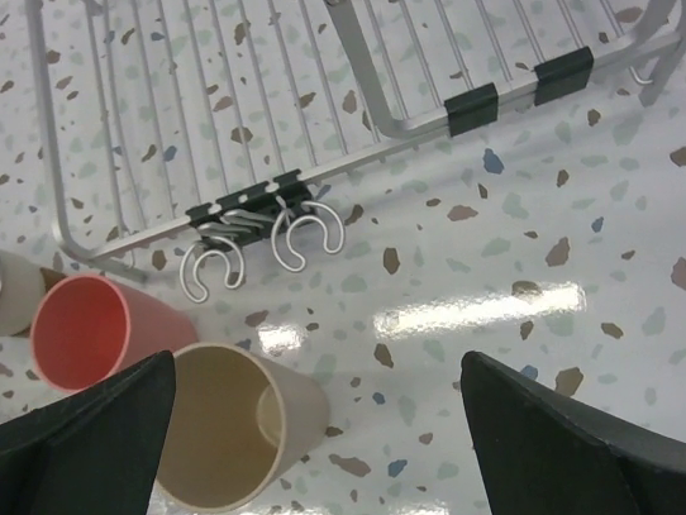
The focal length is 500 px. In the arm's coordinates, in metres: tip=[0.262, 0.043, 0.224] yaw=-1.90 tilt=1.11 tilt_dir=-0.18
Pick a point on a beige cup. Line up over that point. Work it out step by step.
Beige cup: pixel (224, 424)
Spot straight below the gripper: (413, 391)
Gap right in the image: about -0.121 m
Gap up in the image: about -0.022 m
Image right, in the arm's axes = (cos(yaw), sin(yaw)) = (cos(-1.90), sin(-1.90)) = (-0.323, -0.946)
Image up, in the arm's axes = (-sin(yaw), cos(yaw)) = (0.946, -0.323)
Move = gap right * image right + gap up * image up = -0.121 * (-0.323, -0.946) + (-0.022) * (0.946, -0.323) = (0.018, 0.122) m
New position = tip + move = (0.262, 0.043) + (0.018, 0.122) = (0.280, 0.165) m
Length of the move = sqrt(0.018^2 + 0.122^2) = 0.123 m
Already lined up (within 0.02 m)? 0.123 >= 0.02, so no
